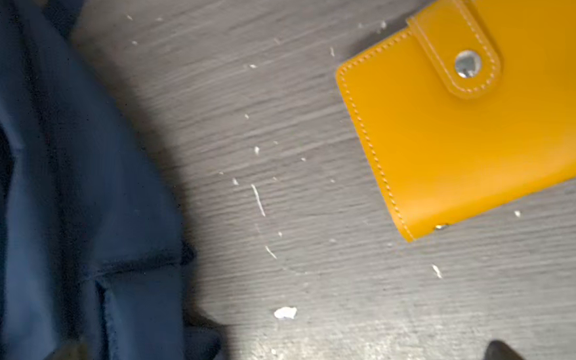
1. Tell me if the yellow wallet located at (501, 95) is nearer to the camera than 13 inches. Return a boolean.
true
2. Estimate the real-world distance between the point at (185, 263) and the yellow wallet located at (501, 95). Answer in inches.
about 7.2 inches
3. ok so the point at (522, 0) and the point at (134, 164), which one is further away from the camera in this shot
the point at (134, 164)
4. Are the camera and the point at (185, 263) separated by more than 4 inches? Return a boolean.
true
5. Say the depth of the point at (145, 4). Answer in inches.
about 9.7 inches
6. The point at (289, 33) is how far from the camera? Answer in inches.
about 8.5 inches
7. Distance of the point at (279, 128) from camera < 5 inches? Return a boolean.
false
